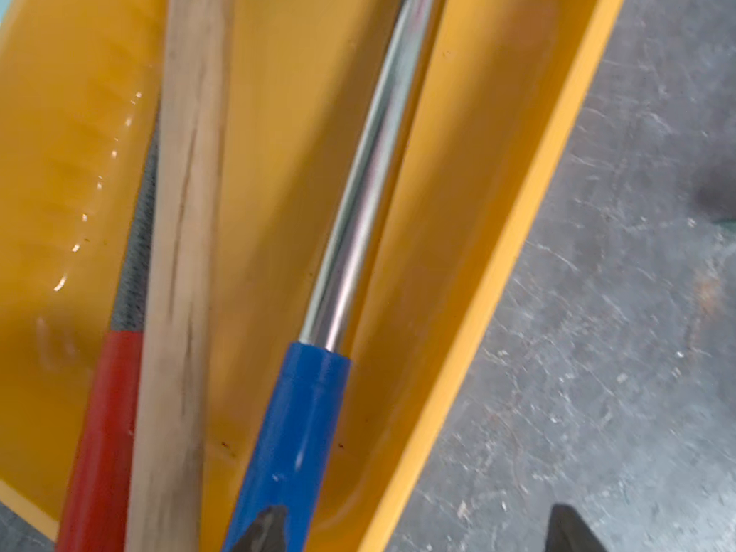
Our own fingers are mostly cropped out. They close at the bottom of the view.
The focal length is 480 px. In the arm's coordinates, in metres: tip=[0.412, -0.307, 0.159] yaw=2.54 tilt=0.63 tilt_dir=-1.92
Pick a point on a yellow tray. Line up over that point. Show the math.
Yellow tray: pixel (550, 151)
Going straight down, the gripper lands at: (460, 426)
Offset right in the image ≈ 0.038 m
Offset up in the image ≈ 0.100 m
Image right, in the arm's axes = (cos(yaw), sin(yaw)) = (cos(2.54), sin(2.54)) = (-0.824, 0.566)
Image up, in the arm's axes = (-sin(yaw), cos(yaw)) = (-0.566, -0.824)
Move = offset right * image right + offset up * image up = 0.038 * (-0.824, 0.566) + 0.100 * (-0.566, -0.824) = (-0.088, -0.061) m
Target = tip + move = (0.412, -0.307) + (-0.088, -0.061) = (0.324, -0.368) m
Length of the move = sqrt((-0.088)^2 + (-0.061)^2) = 0.107 m
Lined up before moving (within 0.02 m)? 0.107 >= 0.02, so no
